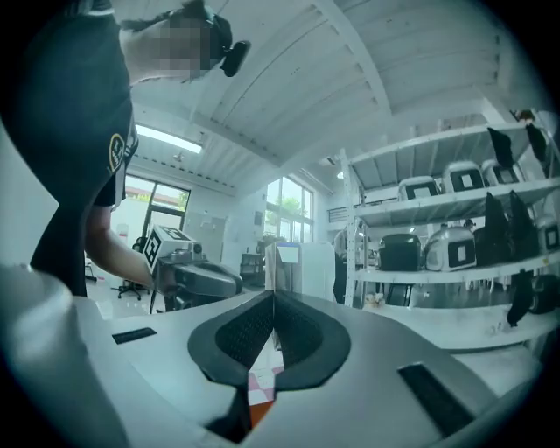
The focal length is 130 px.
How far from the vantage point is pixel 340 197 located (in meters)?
6.115

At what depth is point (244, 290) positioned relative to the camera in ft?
8.626

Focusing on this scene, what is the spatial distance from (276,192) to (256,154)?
3.144 m

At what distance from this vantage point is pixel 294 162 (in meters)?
2.185

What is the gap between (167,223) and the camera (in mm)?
2732

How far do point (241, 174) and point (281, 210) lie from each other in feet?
8.296

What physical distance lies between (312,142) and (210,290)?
2.359 m

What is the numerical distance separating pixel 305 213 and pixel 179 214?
515.5cm

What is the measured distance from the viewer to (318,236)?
625.9 cm

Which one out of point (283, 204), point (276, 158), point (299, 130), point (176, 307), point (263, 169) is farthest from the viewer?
point (283, 204)

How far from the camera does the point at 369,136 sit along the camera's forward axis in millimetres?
1301

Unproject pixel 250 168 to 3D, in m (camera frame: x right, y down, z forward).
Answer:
(-0.619, -1.236, 2.782)

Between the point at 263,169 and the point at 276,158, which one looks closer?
the point at 276,158

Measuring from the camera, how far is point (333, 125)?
1.569 m

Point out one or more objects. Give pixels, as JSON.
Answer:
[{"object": "package", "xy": [289, 265]}]

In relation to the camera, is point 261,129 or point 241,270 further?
point 241,270

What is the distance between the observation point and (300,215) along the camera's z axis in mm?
6054

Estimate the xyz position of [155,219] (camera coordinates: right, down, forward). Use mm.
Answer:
(-2986, -116, 2520)
